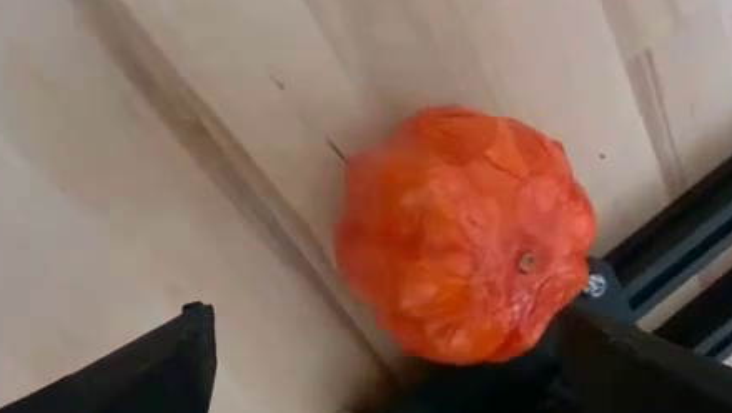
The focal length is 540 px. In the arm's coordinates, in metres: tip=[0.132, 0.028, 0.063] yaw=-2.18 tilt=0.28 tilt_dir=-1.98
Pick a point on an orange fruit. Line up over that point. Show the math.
Orange fruit: pixel (466, 235)
Where the gripper would land: (308, 215)
Gap right in the picture ≈ 0.033 m
Gap up in the picture ≈ 0.006 m (measured in the arm's xy plane; from this camera angle, the point appears below the landing spot)
Picture right, in the arm's axes = (cos(yaw), sin(yaw)) = (cos(-2.18), sin(-2.18)) = (-0.572, -0.820)
Picture up, in the arm's axes = (-sin(yaw), cos(yaw)) = (0.820, -0.572)
Move = gap right · picture right + gap up · picture up = 0.033 · (-0.572, -0.820) + 0.006 · (0.820, -0.572) = (-0.014, -0.030) m
Goal = tip + move = (0.132, 0.028) + (-0.014, -0.030) = (0.118, -0.002) m
Length of the move = √((-0.014)² + (-0.030)²) = 0.033 m
Lined up before moving (within 0.02 m)? 0.033 ≥ 0.02, so no
